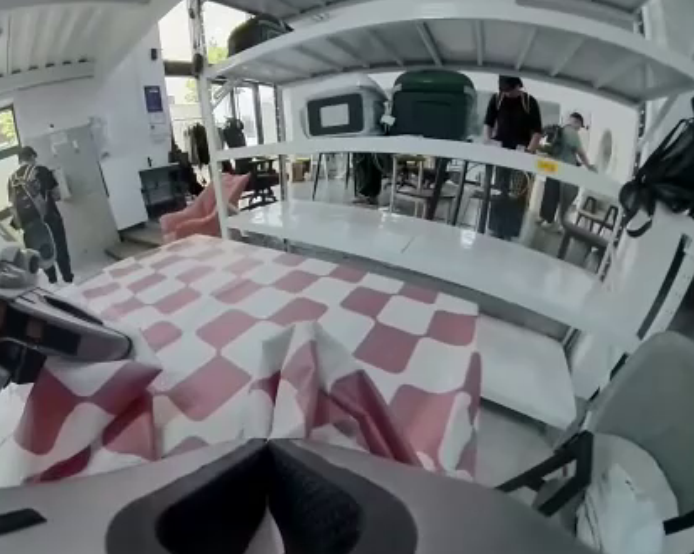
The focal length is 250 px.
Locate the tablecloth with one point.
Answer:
(310, 388)

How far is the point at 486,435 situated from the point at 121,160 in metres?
4.677

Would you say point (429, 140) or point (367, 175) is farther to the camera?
point (367, 175)

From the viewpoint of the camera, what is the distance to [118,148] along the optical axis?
250.6 centimetres

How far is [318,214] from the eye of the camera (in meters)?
1.457

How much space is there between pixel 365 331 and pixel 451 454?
18.6 cm

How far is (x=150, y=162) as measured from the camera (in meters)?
3.137

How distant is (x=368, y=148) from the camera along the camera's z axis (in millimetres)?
873

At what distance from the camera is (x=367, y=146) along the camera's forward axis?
2.858 feet

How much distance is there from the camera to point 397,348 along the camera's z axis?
330 millimetres

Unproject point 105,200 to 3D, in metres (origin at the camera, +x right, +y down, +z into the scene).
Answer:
(-3.147, -1.192, 2.413)

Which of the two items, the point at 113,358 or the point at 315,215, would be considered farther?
the point at 315,215

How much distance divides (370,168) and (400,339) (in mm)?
3300

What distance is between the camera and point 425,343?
0.343 m

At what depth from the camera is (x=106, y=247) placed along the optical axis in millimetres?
2536

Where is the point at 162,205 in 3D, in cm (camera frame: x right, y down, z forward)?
(-295.6, -130.2, 345.0)

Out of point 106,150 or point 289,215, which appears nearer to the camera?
point 289,215

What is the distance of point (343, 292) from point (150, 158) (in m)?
4.487
